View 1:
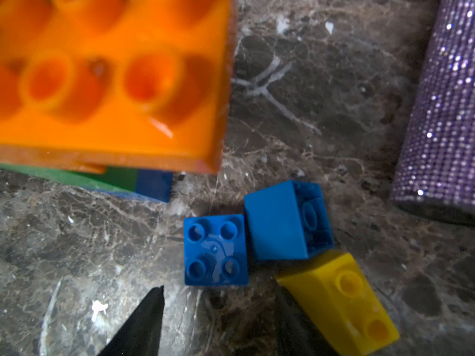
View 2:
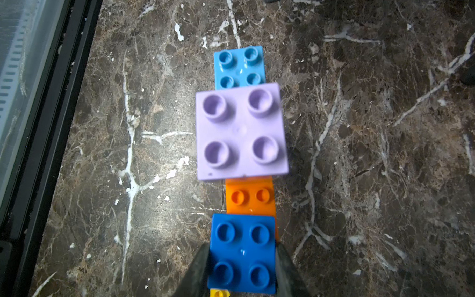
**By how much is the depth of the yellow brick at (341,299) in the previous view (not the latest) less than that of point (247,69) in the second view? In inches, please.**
0.9 in

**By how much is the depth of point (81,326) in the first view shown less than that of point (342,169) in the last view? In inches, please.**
3.6 in

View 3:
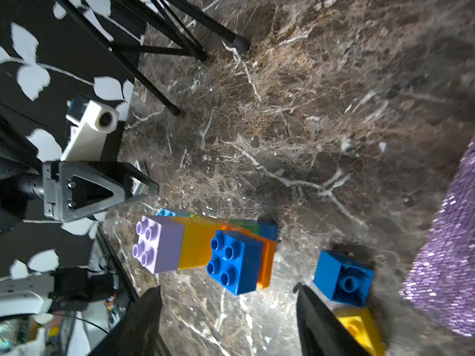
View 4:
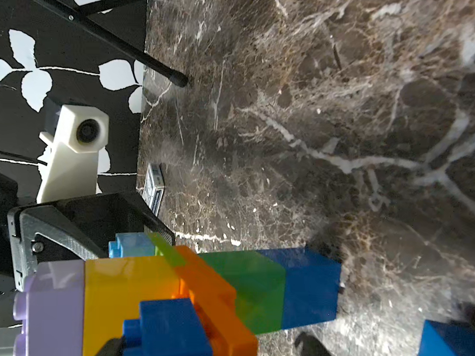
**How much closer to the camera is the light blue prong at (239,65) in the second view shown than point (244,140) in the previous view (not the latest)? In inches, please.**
7.7 in

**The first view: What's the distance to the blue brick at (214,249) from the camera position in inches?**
3.8 in

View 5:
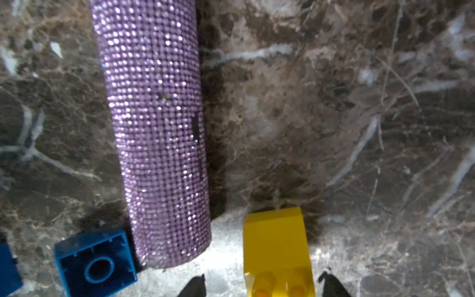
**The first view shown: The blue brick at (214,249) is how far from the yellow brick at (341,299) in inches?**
2.2 in

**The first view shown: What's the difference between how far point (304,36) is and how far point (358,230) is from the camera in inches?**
1.1 in

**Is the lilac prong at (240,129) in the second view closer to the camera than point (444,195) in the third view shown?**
yes

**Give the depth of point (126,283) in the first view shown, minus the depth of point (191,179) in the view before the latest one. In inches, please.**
-10.9 in

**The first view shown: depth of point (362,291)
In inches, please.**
3.3 in

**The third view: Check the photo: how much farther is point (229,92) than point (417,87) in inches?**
6.3 in

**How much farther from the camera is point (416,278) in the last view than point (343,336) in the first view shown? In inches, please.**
0.9 in

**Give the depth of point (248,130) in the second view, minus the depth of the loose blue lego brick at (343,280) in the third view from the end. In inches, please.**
-4.5 in

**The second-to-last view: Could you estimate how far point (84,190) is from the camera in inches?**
9.9 in

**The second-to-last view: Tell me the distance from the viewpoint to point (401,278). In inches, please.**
5.7 in

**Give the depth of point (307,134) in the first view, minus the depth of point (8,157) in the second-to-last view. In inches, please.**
-20.7 in

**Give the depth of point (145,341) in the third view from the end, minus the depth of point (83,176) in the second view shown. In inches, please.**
-6.2 in

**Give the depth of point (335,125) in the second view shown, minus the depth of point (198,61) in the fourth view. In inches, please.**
-7.0 in

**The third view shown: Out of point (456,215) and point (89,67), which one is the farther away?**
point (89,67)

